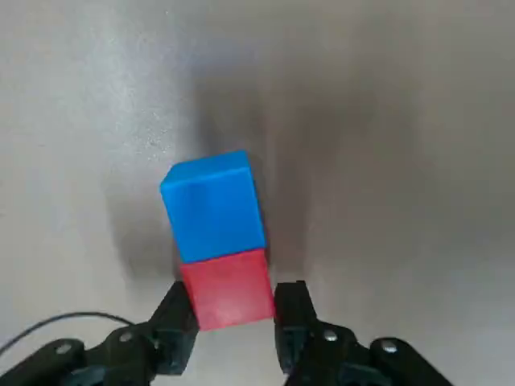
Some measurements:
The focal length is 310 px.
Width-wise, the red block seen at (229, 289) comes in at 3.3 centimetres.
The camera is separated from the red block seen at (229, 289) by 12.5 centimetres.
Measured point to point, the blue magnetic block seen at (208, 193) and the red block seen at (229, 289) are 4.1 centimetres apart.
